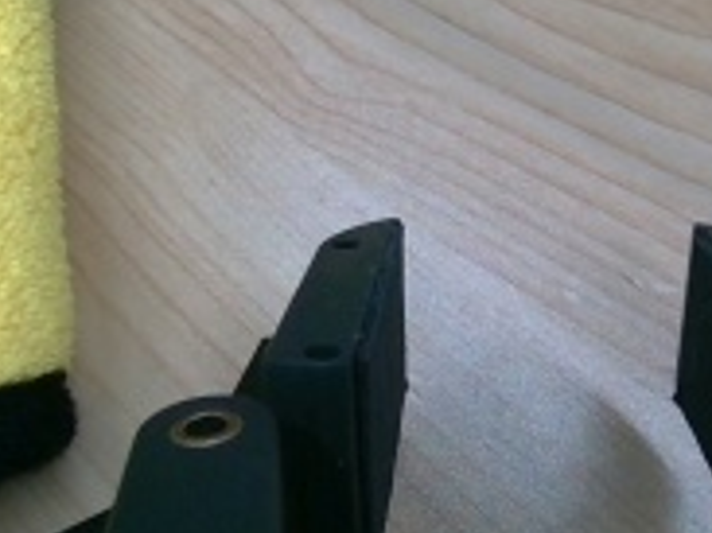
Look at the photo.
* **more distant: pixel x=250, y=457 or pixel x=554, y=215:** Pixel x=554, y=215
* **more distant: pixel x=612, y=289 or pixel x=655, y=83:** Pixel x=655, y=83
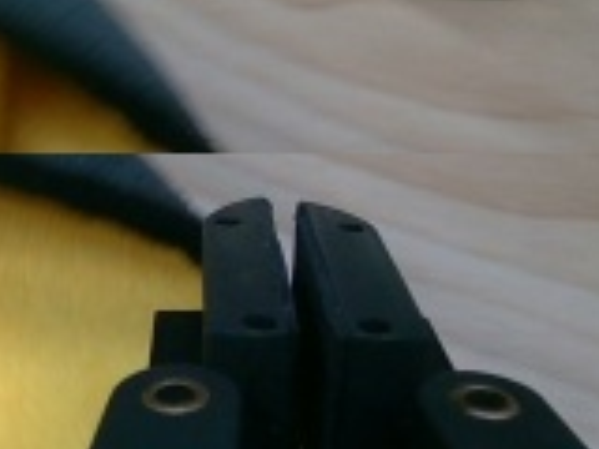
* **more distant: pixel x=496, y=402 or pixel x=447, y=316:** Pixel x=447, y=316
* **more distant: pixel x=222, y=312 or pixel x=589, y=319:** Pixel x=589, y=319
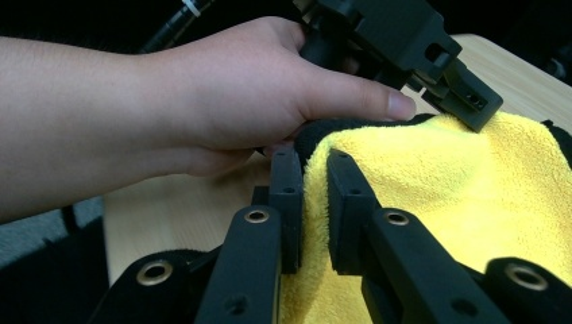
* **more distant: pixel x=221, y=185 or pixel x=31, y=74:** Pixel x=221, y=185
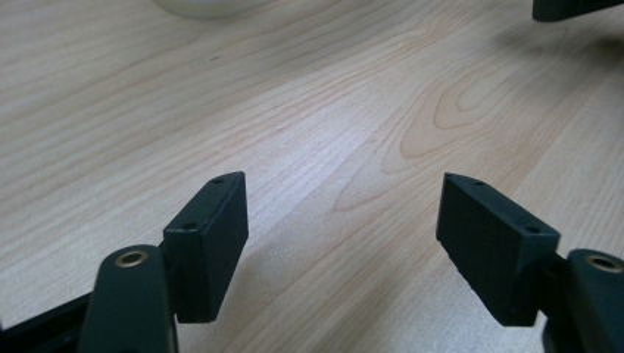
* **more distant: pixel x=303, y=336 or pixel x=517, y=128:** Pixel x=517, y=128
